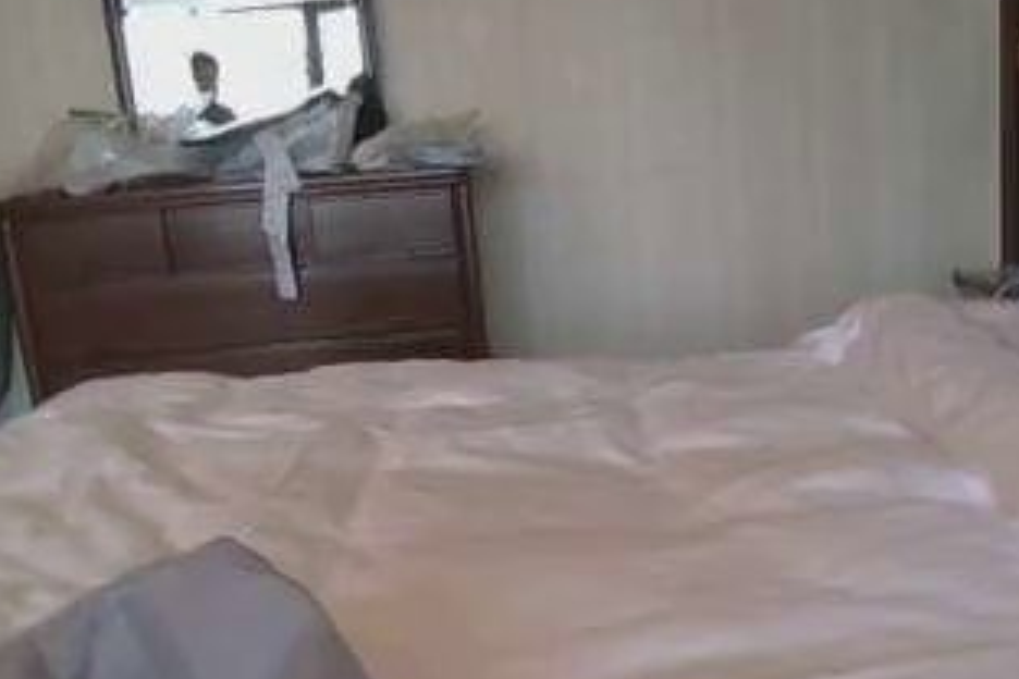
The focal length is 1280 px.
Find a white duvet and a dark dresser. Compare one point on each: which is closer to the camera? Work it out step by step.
White duvet: at (729, 615), depth ≈ 83.8 cm
Dark dresser: at (135, 275), depth ≈ 319.0 cm
Comparison: 83.8 < 319.0
Closer: white duvet
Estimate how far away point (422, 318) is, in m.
3.298
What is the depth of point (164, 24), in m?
3.451
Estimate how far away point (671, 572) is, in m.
0.915
